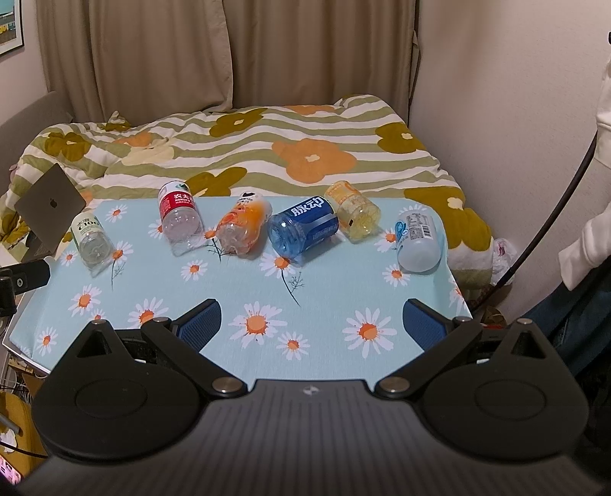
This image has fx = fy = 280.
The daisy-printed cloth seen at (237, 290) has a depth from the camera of 36.1 cm.
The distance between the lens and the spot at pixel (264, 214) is 41.6 cm.
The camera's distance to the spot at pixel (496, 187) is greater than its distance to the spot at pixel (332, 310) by 43.9 cm.
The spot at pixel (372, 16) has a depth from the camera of 112.1 cm.
